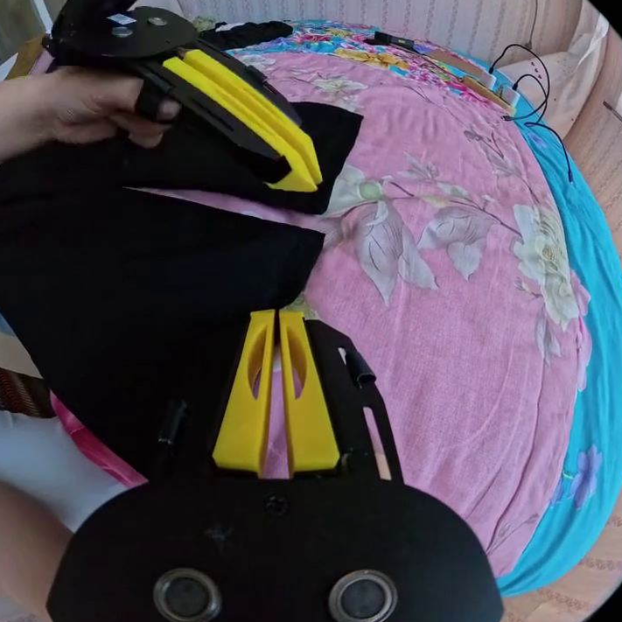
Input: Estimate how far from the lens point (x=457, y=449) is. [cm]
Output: Point (x=457, y=449) sits about 11.0 cm away.
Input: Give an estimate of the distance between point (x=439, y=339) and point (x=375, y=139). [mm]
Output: It's about 209 mm.
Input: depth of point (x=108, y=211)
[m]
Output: About 0.160 m.
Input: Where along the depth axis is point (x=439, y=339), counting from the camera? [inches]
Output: Somewhere near 5.3 in.
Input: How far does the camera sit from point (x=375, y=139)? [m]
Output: Close to 0.216 m.
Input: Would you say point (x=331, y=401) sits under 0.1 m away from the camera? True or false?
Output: true
